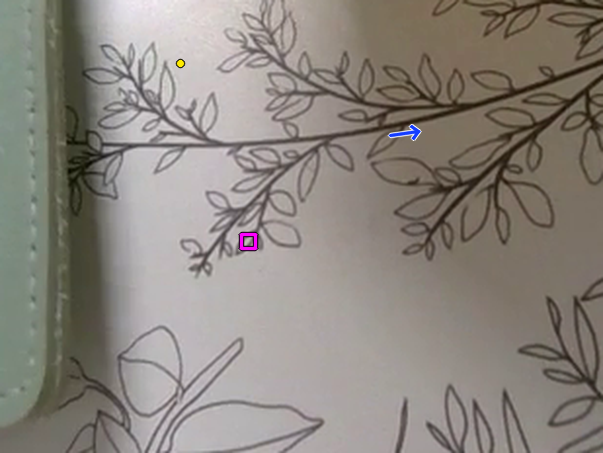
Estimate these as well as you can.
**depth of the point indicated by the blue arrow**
8.3 centimetres

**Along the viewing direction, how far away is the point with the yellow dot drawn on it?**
9.8 centimetres

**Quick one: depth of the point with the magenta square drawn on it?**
8.9 centimetres

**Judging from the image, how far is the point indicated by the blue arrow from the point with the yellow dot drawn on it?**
3.4 centimetres

